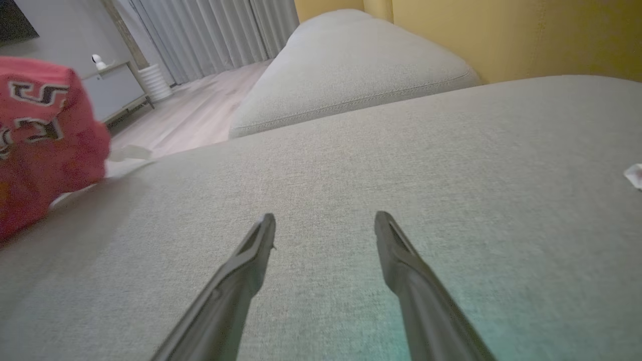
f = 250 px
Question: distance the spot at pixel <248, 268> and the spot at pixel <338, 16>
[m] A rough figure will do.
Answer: Estimated: 1.99 metres.

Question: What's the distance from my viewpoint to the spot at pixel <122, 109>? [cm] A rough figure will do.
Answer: I'd estimate 223 centimetres.

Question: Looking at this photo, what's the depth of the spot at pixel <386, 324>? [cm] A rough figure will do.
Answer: 12 centimetres, roughly.

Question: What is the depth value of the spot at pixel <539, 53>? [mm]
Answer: Roughly 383 millimetres from the viewpoint.

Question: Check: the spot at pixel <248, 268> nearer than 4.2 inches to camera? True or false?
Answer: True.

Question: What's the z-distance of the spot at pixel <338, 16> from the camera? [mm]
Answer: The depth is 1623 millimetres.

